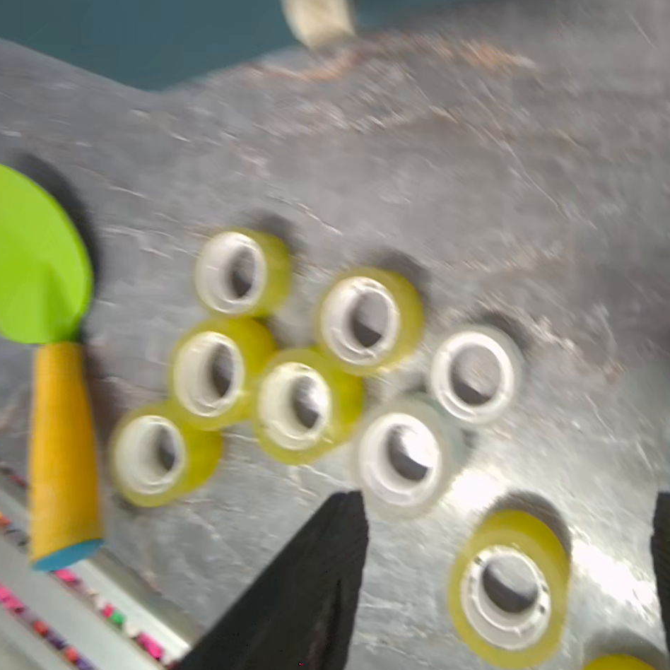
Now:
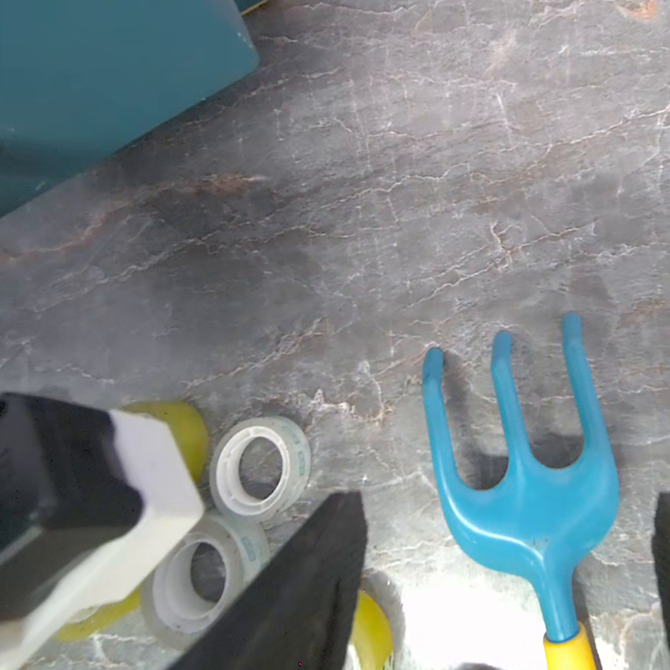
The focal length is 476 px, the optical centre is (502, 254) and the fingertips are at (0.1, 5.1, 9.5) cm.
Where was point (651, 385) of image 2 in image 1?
out of view
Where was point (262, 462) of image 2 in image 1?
[475, 369]
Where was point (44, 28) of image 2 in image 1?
out of view
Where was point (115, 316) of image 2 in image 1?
[348, 165]
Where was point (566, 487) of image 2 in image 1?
out of view
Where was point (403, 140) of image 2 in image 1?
out of view
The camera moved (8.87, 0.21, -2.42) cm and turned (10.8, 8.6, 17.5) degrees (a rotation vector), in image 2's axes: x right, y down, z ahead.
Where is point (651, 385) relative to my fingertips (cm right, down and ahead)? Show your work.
In image 1: out of view, so can't triangulate
Depth ~ 21.2 cm
Right of the camera ~ 6.6 cm
Down from the camera ~ 5.5 cm
Offset = (right, down, depth) - fingertips = (6.6, 5.5, 21.2) - (0.1, 5.1, 9.5) = (6.5, 0.4, 11.7) cm
Between the fingers? no
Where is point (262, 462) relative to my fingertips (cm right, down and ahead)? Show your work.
In image 1: (475, 369)
Lens distortion: small
Corrected for the turn = (475, 369) rotated by (-10.8, -8.6, -17.5) degrees = (452, 486)
Disparity in x = 452 - 262 = 190 px
Pixels from centre = 452 - 502 = -50 px
Depth = (focal length * move right - pixels from centre * move ahead) / disparity = (476 * 8.87 - (-50) * (-2.42)) / 190 = (4222.12 - 121) / 190 = 4101.12 / 190 = 21.6 cm
Right of the camera ~ -10.9 cm
Down from the camera ~ 8.8 cm
Offset = (right, down, depth) - fingertips = (-10.9, 8.8, 21.6) - (0.1, 5.1, 9.5) = (-11.0, 3.7, 12.1) cm
Between the fingers? no
